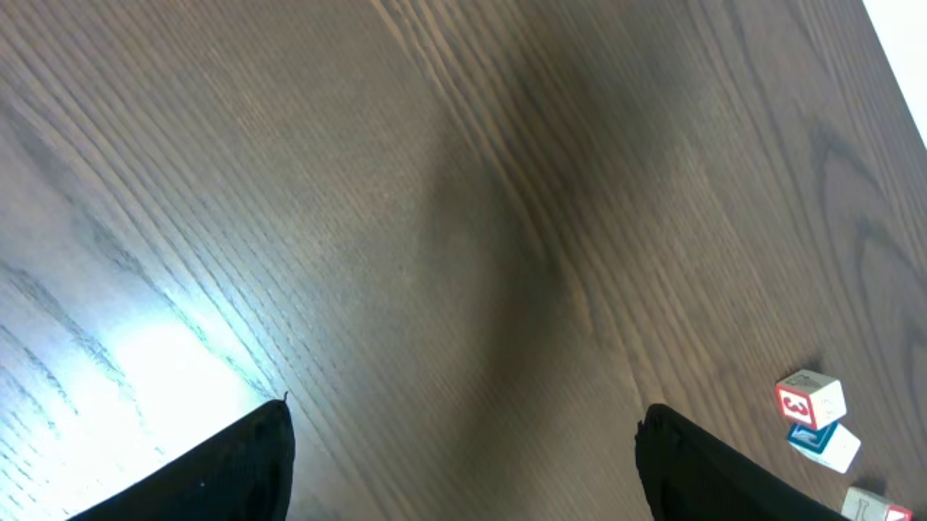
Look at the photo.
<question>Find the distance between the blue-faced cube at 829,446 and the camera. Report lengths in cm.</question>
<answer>35.4 cm.</answer>
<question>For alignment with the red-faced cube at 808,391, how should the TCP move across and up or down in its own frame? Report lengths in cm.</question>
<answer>25.9 cm to the right, then 17.1 cm down.</answer>
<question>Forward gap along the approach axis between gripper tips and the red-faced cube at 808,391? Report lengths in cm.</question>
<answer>20.3 cm.</answer>
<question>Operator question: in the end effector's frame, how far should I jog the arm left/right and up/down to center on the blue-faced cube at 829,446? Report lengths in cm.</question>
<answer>27.6 cm to the right, then 21.0 cm down.</answer>
